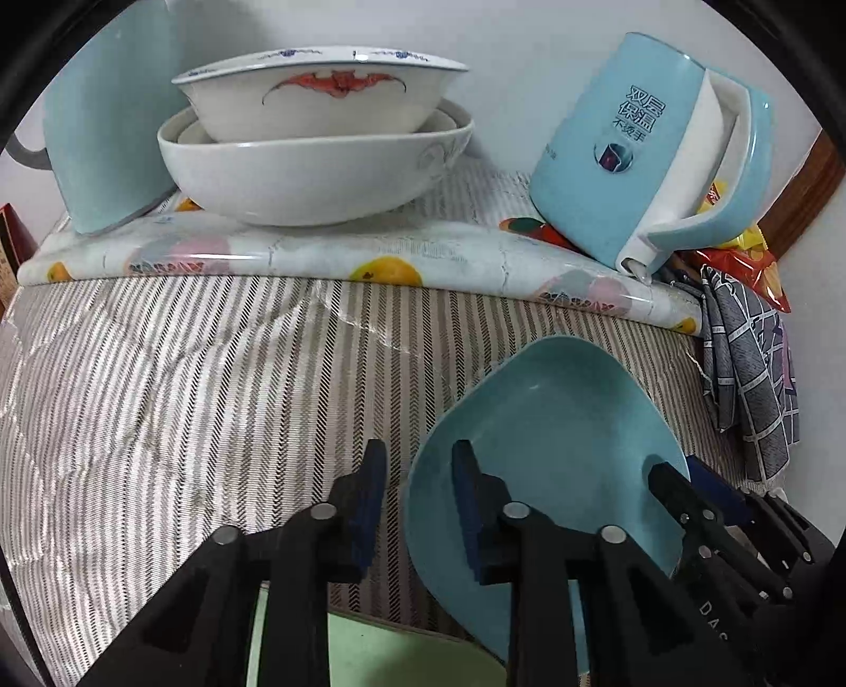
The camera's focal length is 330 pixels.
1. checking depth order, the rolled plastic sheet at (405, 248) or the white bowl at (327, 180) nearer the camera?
white bowl
